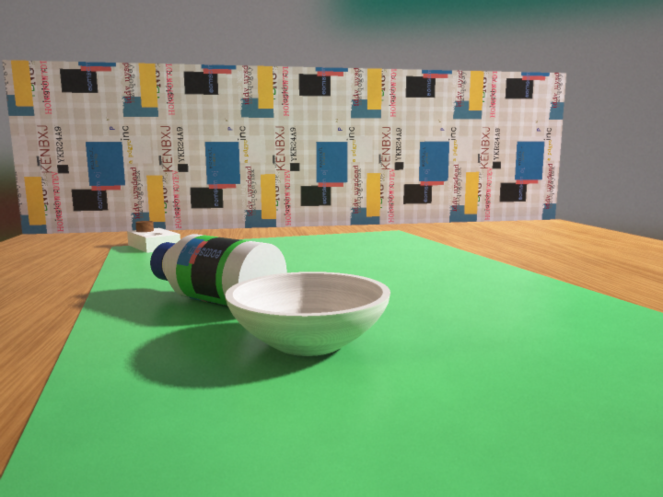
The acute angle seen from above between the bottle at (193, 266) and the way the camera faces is 55°.
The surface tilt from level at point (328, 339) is 49°.
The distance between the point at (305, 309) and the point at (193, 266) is 9 centimetres.
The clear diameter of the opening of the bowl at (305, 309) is 8 centimetres.
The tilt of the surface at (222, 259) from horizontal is 52°.
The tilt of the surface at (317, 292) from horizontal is 56°.
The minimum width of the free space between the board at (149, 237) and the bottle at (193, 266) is 17 centimetres.
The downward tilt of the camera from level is 11°.
